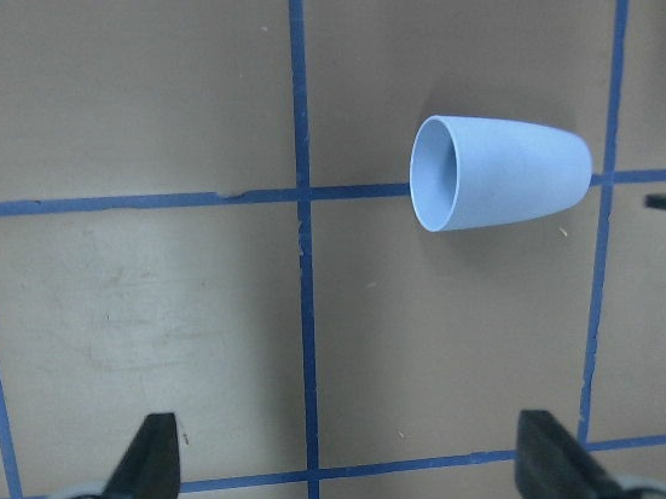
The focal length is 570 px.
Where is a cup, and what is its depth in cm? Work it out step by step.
Position in the image: (480, 172)
Opposite edges: (410, 173), (590, 173)
Span in the image = 590 - 410 = 180 px
True span ~ 11.9 cm
Distance from the camera = focal length * true span / span in the image = 570 * 11.9 / 180 = 37.7 cm
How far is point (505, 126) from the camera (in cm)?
36.5
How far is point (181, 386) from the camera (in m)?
0.441
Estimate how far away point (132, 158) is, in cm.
39.4
